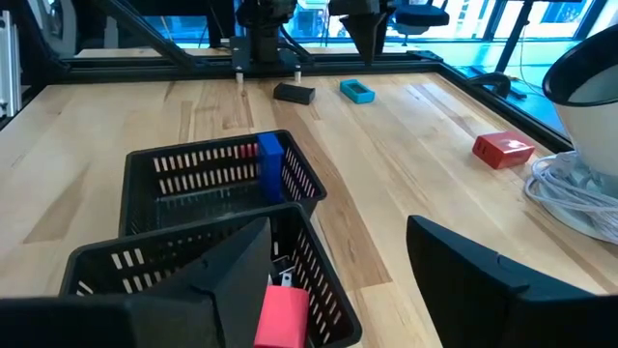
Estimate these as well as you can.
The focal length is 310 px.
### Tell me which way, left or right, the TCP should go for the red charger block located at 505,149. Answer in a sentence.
That's right.

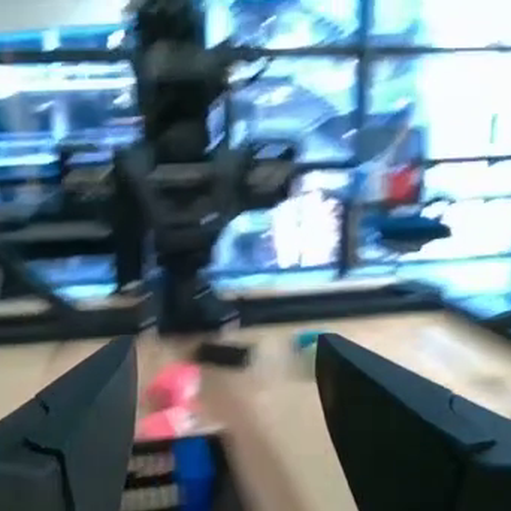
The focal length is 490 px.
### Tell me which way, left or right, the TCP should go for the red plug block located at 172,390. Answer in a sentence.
That's left.

